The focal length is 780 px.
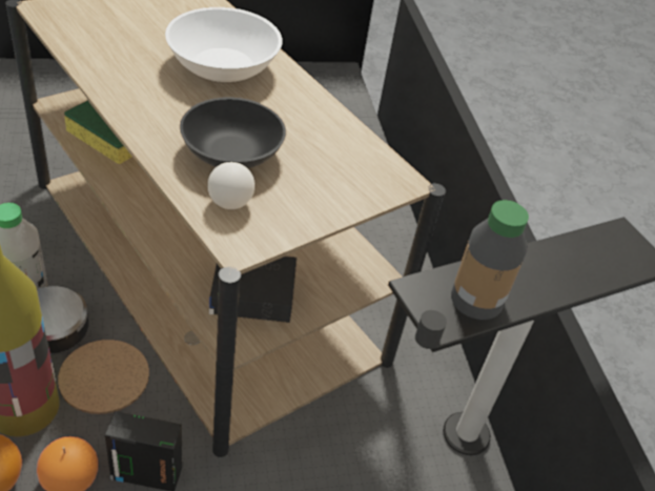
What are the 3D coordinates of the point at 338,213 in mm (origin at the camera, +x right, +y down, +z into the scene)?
(10, -30, 742)

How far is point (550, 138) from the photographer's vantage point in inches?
102.49

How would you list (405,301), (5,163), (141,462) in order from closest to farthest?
1. (405,301)
2. (141,462)
3. (5,163)

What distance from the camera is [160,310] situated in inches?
39.15

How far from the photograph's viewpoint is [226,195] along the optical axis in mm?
700

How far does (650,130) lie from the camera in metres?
2.710

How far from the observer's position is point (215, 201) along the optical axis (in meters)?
0.712

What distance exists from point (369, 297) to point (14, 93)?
0.771 m

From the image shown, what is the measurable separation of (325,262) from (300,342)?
0.142 metres

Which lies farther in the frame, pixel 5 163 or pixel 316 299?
pixel 5 163

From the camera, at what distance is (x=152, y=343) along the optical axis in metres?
0.957

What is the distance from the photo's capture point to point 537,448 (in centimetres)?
96.5

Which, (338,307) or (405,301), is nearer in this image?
(405,301)

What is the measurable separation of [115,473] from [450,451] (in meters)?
0.376

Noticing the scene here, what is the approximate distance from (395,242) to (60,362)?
49.3cm

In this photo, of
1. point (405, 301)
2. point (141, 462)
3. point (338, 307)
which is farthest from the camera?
point (338, 307)

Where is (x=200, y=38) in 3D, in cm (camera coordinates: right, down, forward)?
(-14.8, -24.1, 90.8)

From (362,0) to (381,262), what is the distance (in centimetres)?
67.1

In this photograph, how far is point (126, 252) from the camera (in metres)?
1.058

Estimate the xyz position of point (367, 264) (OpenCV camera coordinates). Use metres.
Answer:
(0.046, 0.022, 0.899)

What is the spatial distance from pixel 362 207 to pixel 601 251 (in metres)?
0.240

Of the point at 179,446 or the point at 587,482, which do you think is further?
the point at 587,482

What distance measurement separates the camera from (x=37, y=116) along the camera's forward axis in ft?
3.442
